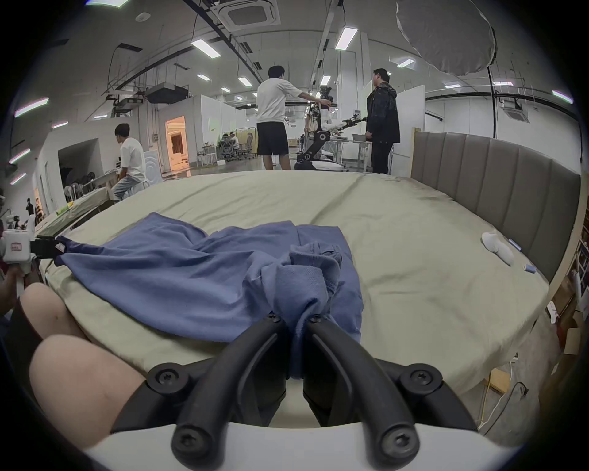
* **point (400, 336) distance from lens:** 14.5 centimetres.
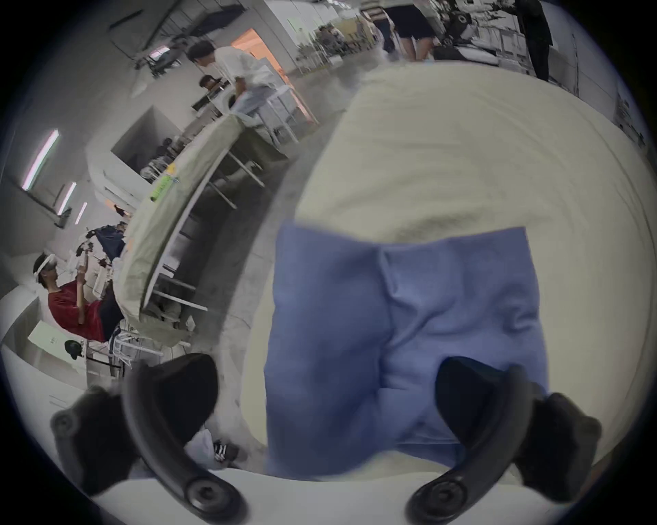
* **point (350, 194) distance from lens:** 24.0 centimetres.
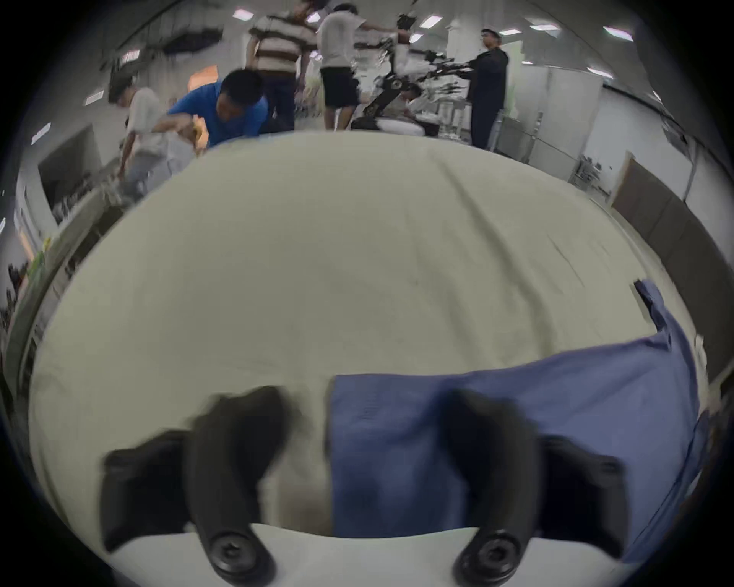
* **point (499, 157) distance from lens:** 54.0 centimetres.
